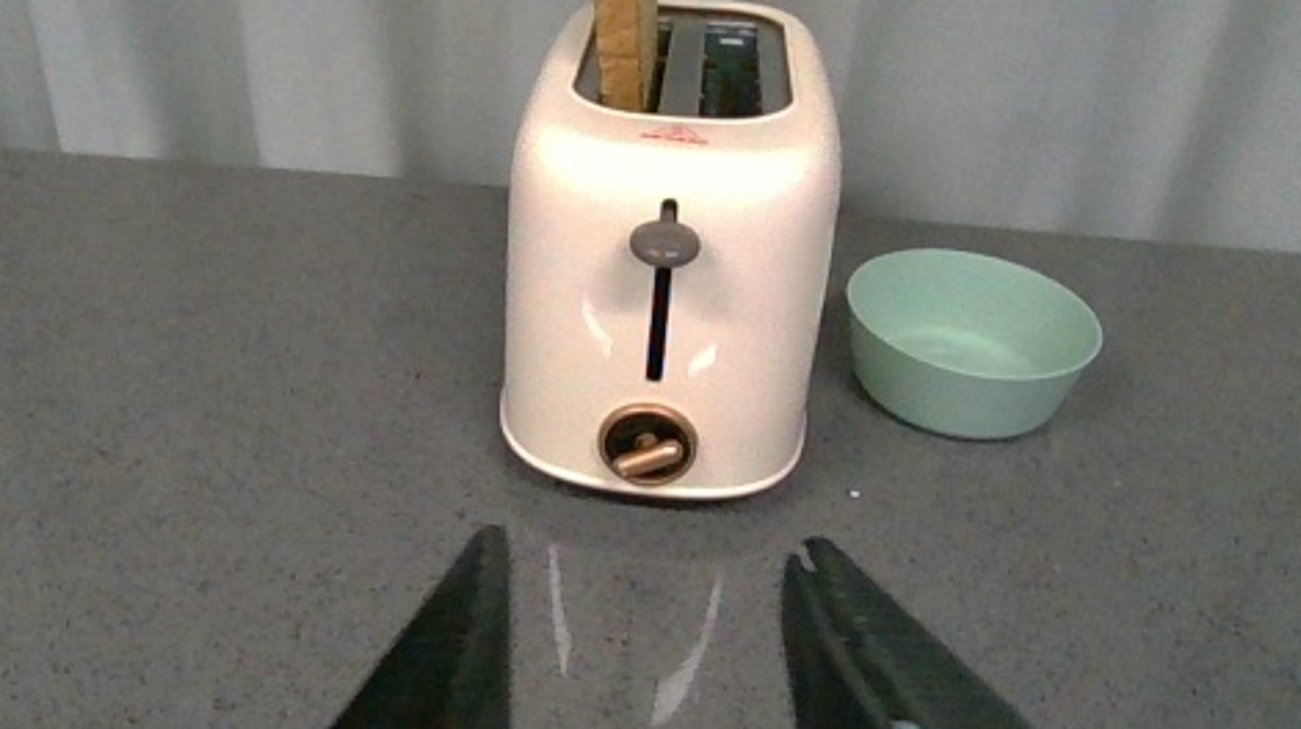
Prompt: Across, is the mint bowl at 970,343 bigger than 0.3 metres? Yes or no?
Response: No

